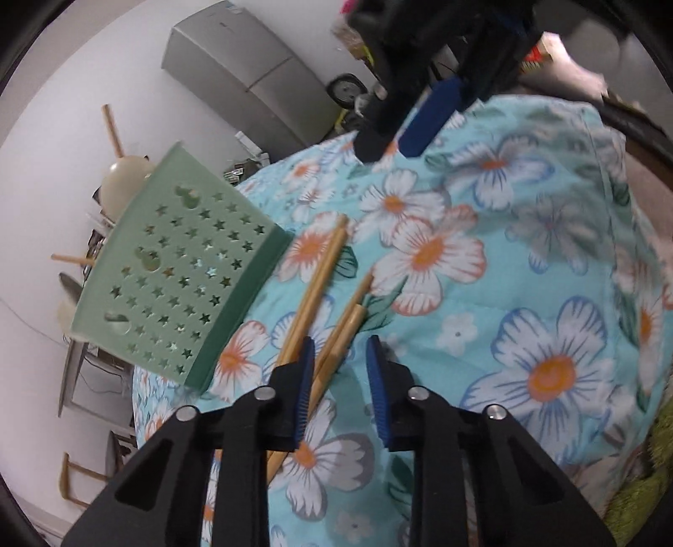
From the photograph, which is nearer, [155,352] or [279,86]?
[155,352]

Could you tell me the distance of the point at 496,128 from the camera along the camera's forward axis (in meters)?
0.139

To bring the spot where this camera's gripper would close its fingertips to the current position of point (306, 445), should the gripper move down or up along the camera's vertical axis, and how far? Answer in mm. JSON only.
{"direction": "down", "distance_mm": 47}

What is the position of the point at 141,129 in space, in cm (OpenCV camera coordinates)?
(-157.5, -124.1, 134.9)

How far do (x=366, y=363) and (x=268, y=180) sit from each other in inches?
12.84

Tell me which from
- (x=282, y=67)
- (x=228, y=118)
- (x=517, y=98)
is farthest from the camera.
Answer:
(x=228, y=118)

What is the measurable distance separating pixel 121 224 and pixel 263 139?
6.837ft

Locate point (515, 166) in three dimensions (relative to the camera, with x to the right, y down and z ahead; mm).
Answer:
(107, -70, 117)

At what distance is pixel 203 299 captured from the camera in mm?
203

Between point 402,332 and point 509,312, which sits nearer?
point 509,312

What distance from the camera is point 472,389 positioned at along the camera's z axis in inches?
3.33

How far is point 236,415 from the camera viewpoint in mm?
66

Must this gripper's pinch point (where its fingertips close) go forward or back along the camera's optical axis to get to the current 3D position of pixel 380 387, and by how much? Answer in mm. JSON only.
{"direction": "back", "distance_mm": 46}

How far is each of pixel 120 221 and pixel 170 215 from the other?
0.043m

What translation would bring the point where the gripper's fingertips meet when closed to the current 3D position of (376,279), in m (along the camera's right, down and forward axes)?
(0.022, -0.037, 0.014)

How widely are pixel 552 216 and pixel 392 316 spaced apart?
0.098 metres

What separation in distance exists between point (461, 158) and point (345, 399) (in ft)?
0.545

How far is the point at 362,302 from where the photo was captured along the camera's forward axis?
0.465 feet

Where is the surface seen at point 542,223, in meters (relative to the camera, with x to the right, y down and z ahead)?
(0.099, -0.029, 0.093)

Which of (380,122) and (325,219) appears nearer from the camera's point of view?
(380,122)

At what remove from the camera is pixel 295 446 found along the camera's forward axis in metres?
0.066

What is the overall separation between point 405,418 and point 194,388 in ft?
0.706

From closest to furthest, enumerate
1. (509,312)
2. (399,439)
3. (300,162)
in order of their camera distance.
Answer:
(399,439)
(509,312)
(300,162)

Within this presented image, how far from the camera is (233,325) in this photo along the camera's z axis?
220 mm

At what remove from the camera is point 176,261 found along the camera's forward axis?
7.15 inches

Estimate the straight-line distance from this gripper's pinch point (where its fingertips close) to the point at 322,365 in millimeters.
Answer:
10

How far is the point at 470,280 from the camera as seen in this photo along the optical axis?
0.108m
